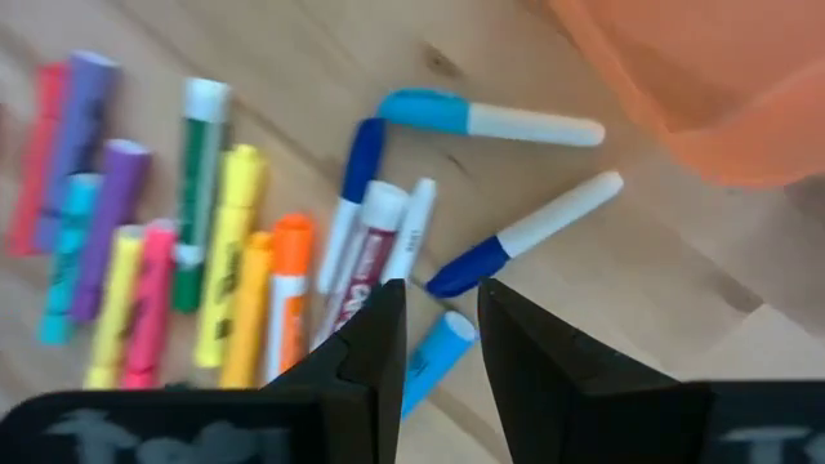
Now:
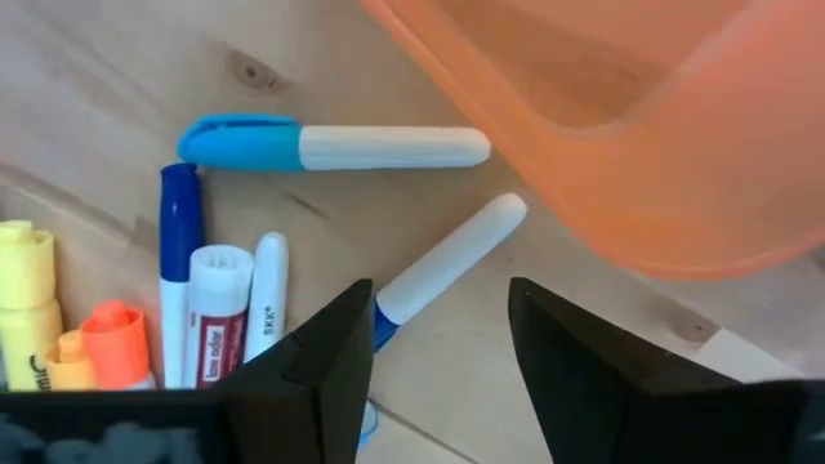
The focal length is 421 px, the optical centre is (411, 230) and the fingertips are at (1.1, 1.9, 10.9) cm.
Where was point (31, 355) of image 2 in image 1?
[232, 241]
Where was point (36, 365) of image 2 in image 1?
[232, 249]
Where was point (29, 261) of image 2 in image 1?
[247, 173]
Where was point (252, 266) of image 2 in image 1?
[406, 200]
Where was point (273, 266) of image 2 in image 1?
[425, 201]
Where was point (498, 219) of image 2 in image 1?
[600, 188]
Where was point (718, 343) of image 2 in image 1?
[760, 316]
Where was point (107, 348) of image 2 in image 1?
[288, 243]
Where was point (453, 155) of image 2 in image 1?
[577, 137]
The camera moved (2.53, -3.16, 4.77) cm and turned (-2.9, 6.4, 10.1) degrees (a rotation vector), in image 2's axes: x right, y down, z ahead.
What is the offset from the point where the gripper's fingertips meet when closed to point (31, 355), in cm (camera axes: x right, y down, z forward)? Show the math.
In image 1: (232, 241)
Lens distortion: small
Corrected for the turn = (232, 241) rotated by (2.9, -6.4, -10.1) degrees = (177, 257)
Parallax in x = 177 - 31 = 146 px
Pixels from centre = 177 - 411 = -234 px
Depth = (focal length * move right - pixels from centre * move ahead) / parallax = (421 * 2.53 - (-234) * 4.77) / 146 = (1065.13 - (-1116.18)) / 146 = 2181.31 / 146 = 14.9 cm
Right of the camera ~ -13.6 cm
Down from the camera ~ 4.5 cm
From the fingertips = (right, down, depth) - fingertips = (-13.6, 4.5, 14.9) - (1.1, 1.9, 10.9) = (-14.7, 2.6, 4.0) cm
Is that point where the fingertips would close? no
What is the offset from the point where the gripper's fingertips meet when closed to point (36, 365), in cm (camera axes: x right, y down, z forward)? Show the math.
In image 1: (232, 249)
Lens distortion: small
Corrected for the turn = (232, 249) rotated by (2.9, -6.4, -10.1) degrees = (179, 265)
Parallax in x = 179 - 36 = 143 px
Pixels from centre = 179 - 411 = -232 px
Depth = (focal length * move right - pixels from centre * move ahead) / parallax = (421 * 2.53 - (-232) * 4.77) / 143 = (1065.13 - (-1106.64)) / 143 = 2171.77 / 143 = 15.2 cm
Right of the camera ~ -13.7 cm
Down from the camera ~ 4.9 cm
From the fingertips = (right, down, depth) - fingertips = (-13.7, 4.9, 15.2) - (1.1, 1.9, 10.9) = (-14.8, 3.0, 4.3) cm
Is that point where the fingertips would close? no
